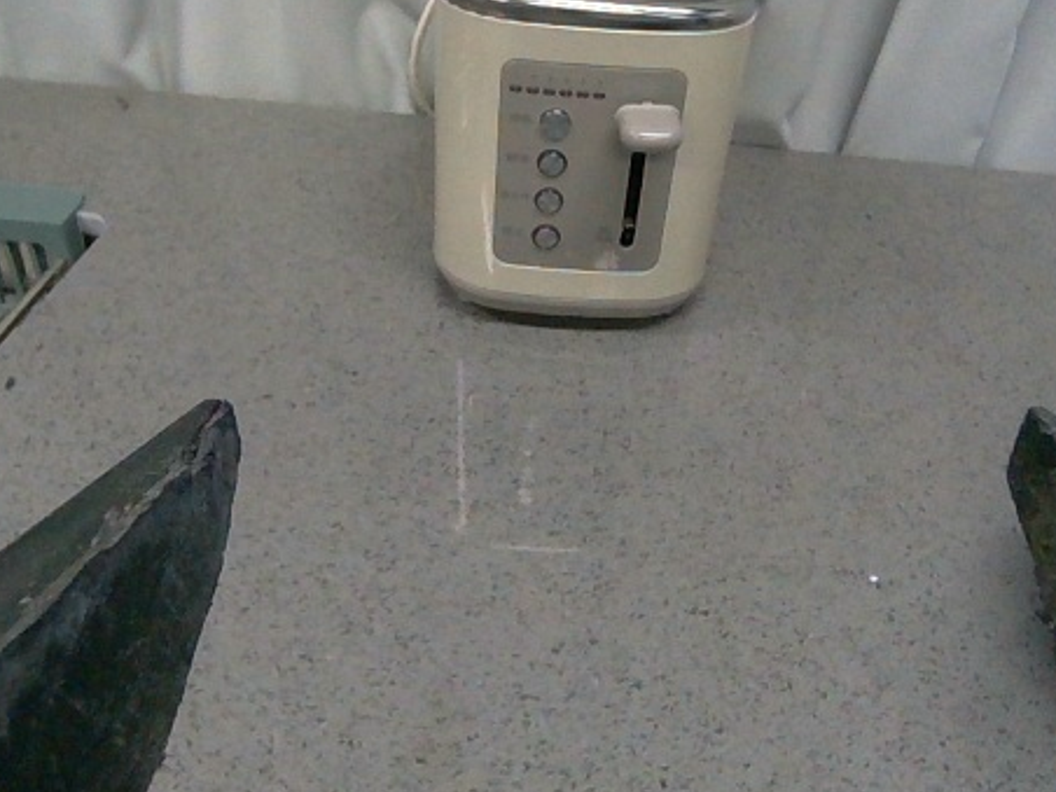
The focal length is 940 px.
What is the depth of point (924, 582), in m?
0.381
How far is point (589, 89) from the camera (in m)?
0.423
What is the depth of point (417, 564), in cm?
37.4
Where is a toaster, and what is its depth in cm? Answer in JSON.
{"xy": [594, 5], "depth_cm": 40.8}
